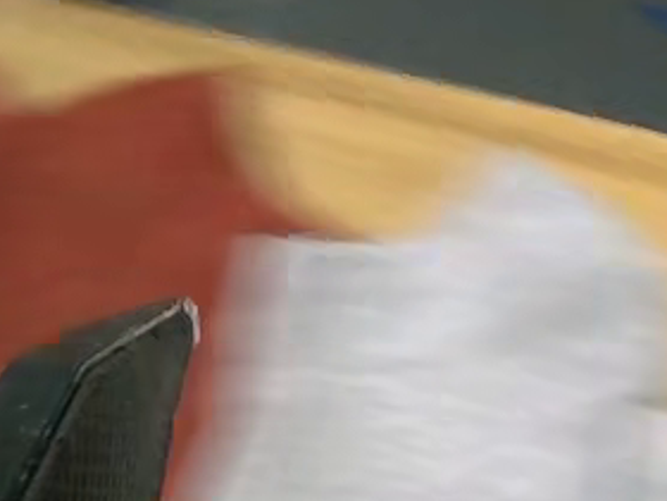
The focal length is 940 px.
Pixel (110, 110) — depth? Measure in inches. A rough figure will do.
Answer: approx. 9 in
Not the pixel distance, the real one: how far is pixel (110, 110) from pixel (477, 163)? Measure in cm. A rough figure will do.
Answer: approx. 9 cm
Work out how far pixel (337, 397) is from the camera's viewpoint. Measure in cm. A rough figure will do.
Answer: approx. 19 cm
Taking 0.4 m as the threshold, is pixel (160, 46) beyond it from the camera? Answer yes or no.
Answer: no
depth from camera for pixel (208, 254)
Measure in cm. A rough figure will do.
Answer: approx. 21 cm
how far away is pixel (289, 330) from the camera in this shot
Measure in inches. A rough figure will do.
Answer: approx. 8 in
